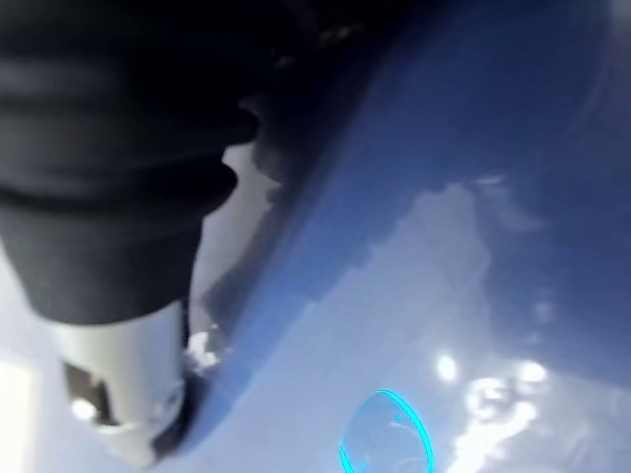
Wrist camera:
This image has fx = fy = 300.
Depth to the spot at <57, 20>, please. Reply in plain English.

Around 3.8 inches.

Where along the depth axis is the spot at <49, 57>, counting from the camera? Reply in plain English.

4.0 inches from the camera.

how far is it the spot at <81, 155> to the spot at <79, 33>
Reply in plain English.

The distance is about 1.7 inches.

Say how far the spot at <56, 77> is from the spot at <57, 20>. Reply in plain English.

Around 0.7 inches, point to point.

